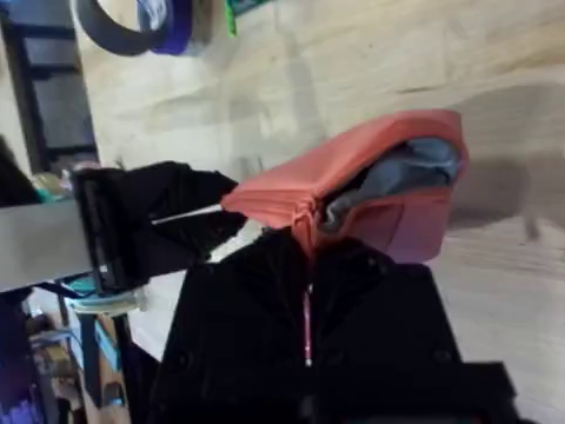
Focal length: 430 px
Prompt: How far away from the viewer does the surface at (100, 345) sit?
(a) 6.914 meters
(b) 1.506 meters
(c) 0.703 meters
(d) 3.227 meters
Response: (b)

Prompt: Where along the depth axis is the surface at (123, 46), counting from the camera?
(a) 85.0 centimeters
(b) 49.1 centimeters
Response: (b)

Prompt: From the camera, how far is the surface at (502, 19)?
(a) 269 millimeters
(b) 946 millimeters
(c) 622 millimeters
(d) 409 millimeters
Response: (a)

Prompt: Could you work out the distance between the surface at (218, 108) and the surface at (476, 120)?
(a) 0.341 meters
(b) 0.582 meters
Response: (a)

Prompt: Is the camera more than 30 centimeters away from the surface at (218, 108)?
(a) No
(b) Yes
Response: (b)

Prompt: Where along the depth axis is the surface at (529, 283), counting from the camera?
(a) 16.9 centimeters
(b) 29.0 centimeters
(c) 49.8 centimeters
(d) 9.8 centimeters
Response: (b)

